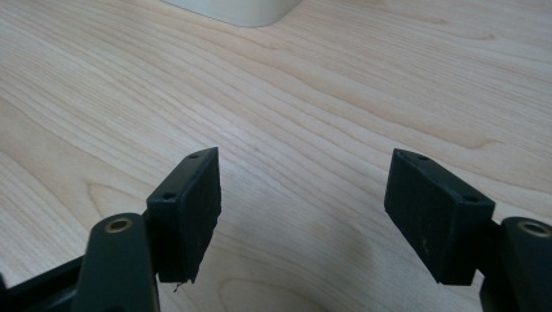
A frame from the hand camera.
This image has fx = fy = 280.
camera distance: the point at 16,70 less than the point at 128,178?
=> no
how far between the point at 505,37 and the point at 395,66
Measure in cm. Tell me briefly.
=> I'd say 9.1 centimeters.
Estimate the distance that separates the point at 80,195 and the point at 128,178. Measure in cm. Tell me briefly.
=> Close to 2.1 centimeters.
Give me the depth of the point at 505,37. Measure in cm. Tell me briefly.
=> Close to 19.4 centimeters.
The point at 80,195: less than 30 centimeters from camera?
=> yes
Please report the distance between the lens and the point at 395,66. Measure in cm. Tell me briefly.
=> 17.6 centimeters.
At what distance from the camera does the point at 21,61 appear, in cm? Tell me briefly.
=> Looks like 17.4 centimeters.
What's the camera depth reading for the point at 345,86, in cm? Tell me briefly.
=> The point at 345,86 sits about 16.5 centimeters away.
